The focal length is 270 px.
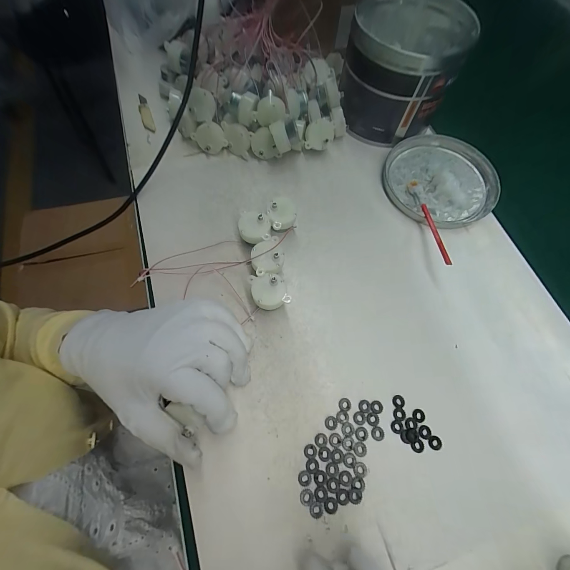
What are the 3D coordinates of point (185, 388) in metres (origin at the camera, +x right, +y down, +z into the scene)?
(-0.069, 0.072, 0.191)

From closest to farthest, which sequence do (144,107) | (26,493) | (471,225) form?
(26,493), (471,225), (144,107)

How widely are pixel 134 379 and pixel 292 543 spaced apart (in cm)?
16.6

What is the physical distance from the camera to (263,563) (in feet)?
0.642

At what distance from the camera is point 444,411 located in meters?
0.237

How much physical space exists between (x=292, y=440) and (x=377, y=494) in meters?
0.075

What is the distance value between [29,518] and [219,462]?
11.6 cm

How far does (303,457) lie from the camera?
220mm

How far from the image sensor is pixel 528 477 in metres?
0.219

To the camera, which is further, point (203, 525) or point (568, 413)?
point (568, 413)

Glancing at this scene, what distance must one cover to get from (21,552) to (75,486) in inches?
1.96

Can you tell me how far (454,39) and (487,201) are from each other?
0.188 meters

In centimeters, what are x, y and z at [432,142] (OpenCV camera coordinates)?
(18.8, -18.2, 35.0)

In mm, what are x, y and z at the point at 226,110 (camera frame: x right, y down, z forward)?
(-67, -200, 313)

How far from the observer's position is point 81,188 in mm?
1197

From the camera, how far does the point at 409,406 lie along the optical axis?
0.237 metres

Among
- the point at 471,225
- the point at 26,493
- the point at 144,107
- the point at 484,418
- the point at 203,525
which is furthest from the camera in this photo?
the point at 144,107

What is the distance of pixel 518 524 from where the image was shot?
8.17 inches

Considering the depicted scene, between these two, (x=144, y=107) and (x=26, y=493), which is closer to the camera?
(x=26, y=493)

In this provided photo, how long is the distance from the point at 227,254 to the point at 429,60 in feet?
0.890

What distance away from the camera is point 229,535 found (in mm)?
201

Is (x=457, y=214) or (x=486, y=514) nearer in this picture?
(x=486, y=514)

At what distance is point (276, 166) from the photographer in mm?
327
